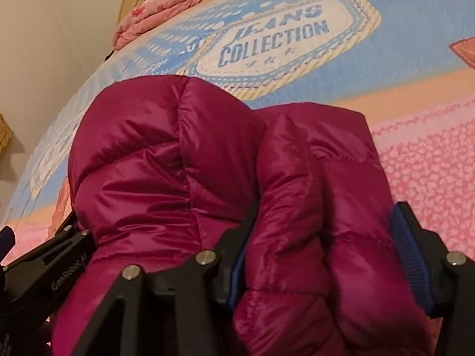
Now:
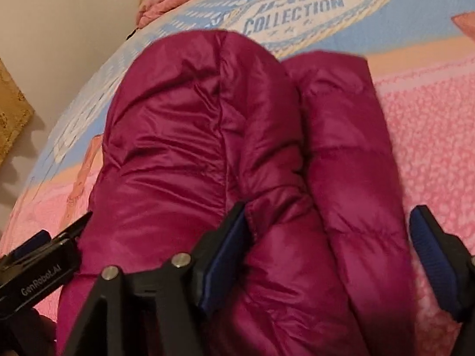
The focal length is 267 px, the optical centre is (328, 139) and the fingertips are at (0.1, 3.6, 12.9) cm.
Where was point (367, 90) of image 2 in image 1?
[371, 157]
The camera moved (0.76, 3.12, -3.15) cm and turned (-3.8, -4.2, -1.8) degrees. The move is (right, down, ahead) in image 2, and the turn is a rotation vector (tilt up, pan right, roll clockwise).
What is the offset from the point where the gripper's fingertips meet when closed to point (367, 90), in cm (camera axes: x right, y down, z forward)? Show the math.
Same point in image 1: (371, 157)
Lens distortion: small
With the camera's turn undone = (371, 157) rotated by (3.8, 4.2, 1.8) degrees = (391, 141)
Disparity in y = 141 - 90 = 51 px
Pixels from centre = 141 - 139 = 2 px
Depth = (focal length · move down - pixels from centre · move ahead) / disparity = (267 · 3.12 - 2 · (-3.15)) / 51 = (833.04 - (-6.3)) / 51 = 839.34 / 51 = 16.5 cm
Right of the camera = (x - centre x) · depth / focal length = (367 - 328) · 16.5 / 267 = 2.4 cm
Down from the camera = (y - centre y) · depth / focal length = (90 - 139) · 16.5 / 267 = -3.0 cm
From the fingertips = (right, down, depth) - fingertips = (2.4, -3.0, 16.5) - (0.1, 3.6, 12.9) = (2.3, -6.6, 3.6) cm
If I closed now, would that point be between the fingertips? no
